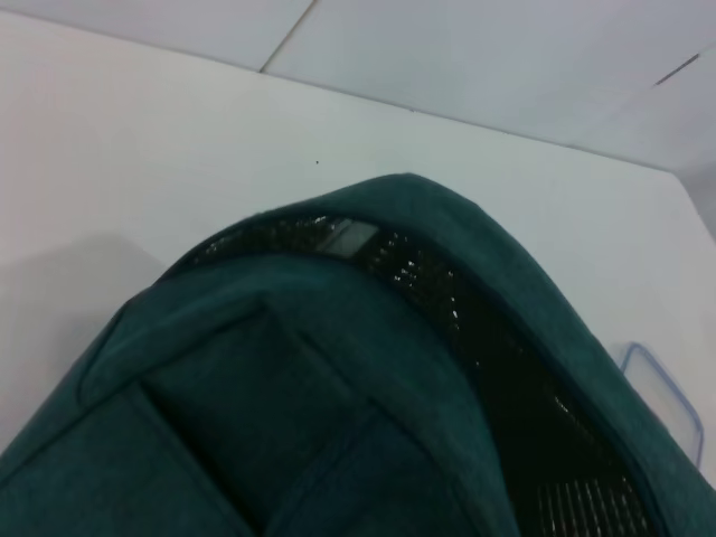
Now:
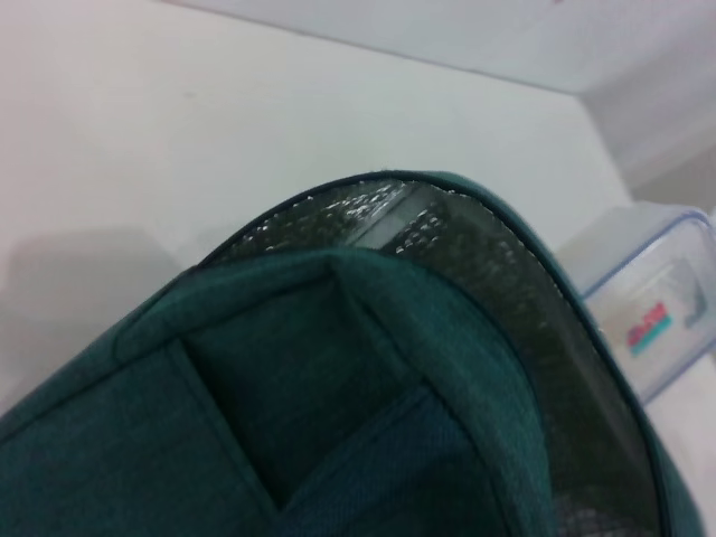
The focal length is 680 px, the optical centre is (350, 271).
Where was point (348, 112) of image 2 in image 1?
[459, 181]
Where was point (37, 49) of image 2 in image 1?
[202, 119]
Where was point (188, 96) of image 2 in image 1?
[321, 163]
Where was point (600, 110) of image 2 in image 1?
[703, 187]
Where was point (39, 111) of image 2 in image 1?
[202, 172]
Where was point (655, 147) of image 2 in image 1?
out of view
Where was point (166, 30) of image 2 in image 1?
[305, 105]
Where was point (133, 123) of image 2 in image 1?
[276, 185]
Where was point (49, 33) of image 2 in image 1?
[212, 105]
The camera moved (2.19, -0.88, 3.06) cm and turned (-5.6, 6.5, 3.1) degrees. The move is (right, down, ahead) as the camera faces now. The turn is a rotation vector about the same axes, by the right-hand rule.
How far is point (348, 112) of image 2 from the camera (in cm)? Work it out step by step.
Same point in image 1: (459, 181)
Lens distortion: small
Corrected for the turn = (459, 181) rotated by (5.6, -6.5, -3.1) degrees = (375, 110)
Shift in x = 375 - 348 = 27 px
Pixels from centre = 375 - 350 = 25 px
Depth = (focal length * move right - pixels from centre * move ahead) / shift = (680 * 2.19 - 25 * 3.06) / 27 = (1489.2 - 76.5) / 27 = 1412.7 / 27 = 52.3 cm
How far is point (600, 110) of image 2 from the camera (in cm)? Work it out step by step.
Same point in image 1: (703, 187)
Lens distortion: small
Corrected for the turn = (703, 187) rotated by (5.6, -6.5, -3.1) degrees = (609, 108)
Shift in x = 609 - 600 = 9 px, too small to triangulate
Depth ~ 95.4 cm
